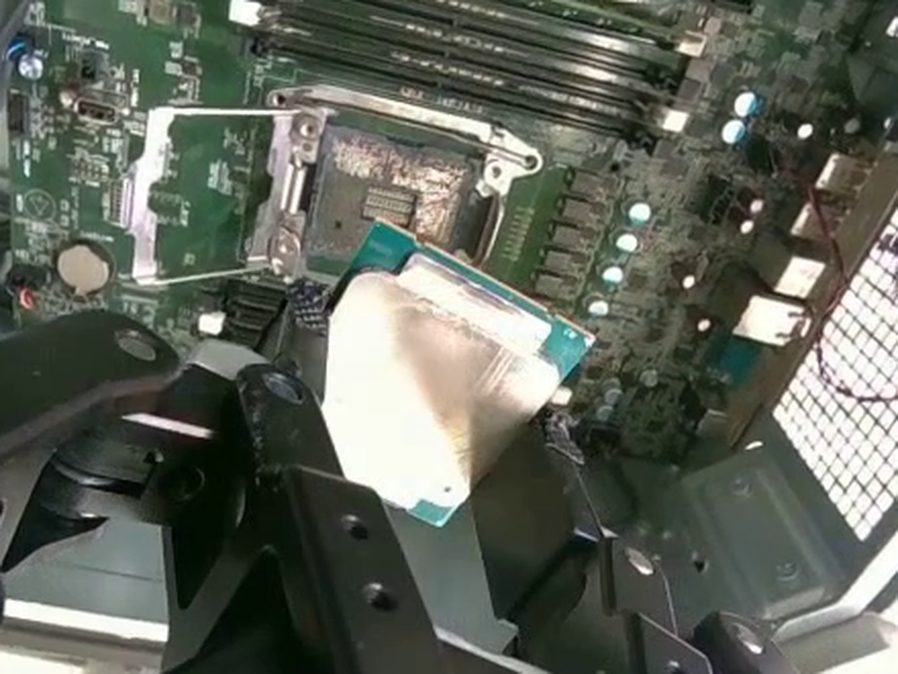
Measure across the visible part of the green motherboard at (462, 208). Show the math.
True span ≈ 29.7 cm
Opposite edges: (15, 208), (799, 208)
Apparent span = 799 - 15 = 784 px
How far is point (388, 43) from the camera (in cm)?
27.5
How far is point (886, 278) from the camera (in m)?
0.269
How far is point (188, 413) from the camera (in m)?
0.107
